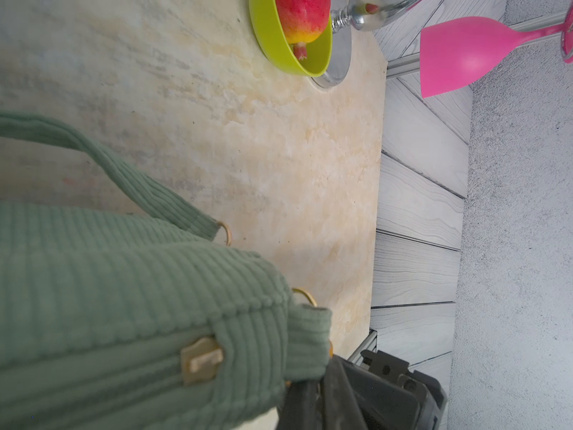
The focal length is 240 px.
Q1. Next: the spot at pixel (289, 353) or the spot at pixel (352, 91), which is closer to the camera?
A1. The spot at pixel (289, 353).

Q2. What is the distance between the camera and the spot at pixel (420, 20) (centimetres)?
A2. 51.7 cm.

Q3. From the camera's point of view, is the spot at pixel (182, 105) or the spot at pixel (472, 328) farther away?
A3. The spot at pixel (472, 328).

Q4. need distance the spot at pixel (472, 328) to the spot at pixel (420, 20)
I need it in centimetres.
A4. 69.5 cm.

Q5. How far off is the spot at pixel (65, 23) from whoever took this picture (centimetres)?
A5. 16.2 cm.

